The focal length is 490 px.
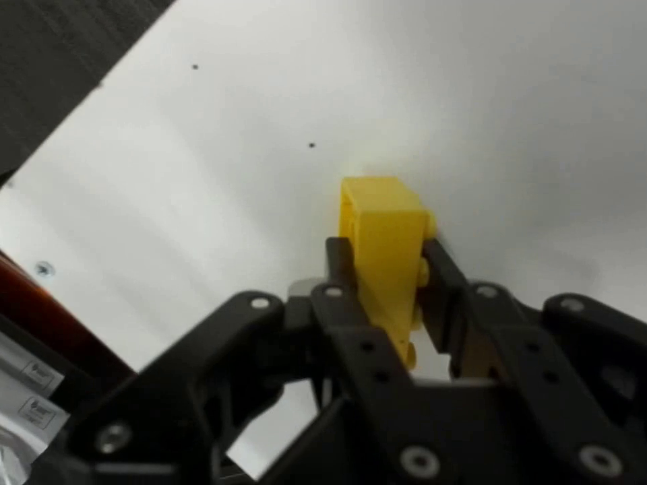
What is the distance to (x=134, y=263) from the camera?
0.191 meters

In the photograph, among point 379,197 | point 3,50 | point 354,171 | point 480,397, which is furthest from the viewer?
point 3,50

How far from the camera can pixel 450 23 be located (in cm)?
14.7

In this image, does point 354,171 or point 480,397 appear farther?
point 354,171

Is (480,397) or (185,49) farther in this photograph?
(185,49)

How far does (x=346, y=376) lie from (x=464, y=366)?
5.2 centimetres

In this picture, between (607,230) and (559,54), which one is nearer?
(559,54)

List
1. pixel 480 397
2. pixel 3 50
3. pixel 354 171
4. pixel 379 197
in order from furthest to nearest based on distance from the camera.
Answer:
pixel 3 50 → pixel 354 171 → pixel 379 197 → pixel 480 397

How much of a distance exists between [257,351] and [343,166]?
0.259 feet

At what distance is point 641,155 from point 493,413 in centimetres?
11.3

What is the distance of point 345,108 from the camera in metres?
0.159

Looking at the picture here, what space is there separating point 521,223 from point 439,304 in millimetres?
48

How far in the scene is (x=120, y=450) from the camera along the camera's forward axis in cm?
7.5

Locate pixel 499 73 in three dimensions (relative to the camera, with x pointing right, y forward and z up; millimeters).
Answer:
(52, 152, 51)

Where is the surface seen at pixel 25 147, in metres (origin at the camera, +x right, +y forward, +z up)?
(-0.636, 1.020, 0.203)

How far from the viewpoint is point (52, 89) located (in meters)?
0.959

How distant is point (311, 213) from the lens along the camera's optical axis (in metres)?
0.176

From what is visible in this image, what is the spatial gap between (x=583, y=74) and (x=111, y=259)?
0.572ft

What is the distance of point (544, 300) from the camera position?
185 mm

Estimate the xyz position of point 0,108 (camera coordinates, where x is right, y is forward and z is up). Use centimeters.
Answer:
(-66.6, 98.0, 27.7)

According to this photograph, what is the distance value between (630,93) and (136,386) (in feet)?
0.513

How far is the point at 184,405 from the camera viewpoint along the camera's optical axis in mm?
86

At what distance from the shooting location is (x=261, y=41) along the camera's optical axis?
0.499ft
